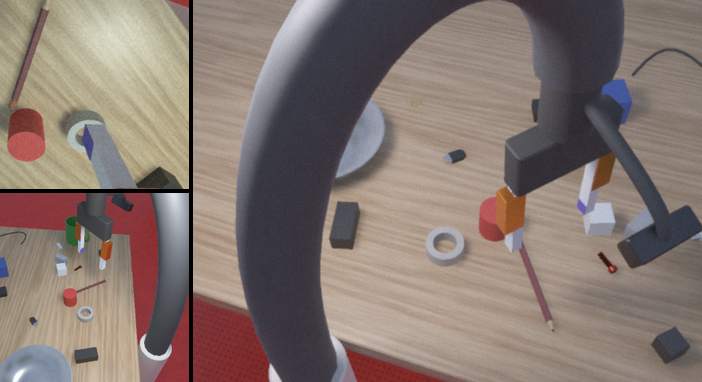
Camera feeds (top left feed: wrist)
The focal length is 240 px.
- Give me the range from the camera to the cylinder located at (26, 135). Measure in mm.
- 278 mm
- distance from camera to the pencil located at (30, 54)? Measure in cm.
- 26.3 cm
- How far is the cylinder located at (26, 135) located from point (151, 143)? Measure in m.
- 0.178 m
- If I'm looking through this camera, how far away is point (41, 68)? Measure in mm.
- 285 mm
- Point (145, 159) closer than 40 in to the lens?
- yep
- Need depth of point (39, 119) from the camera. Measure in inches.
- 12.1 in
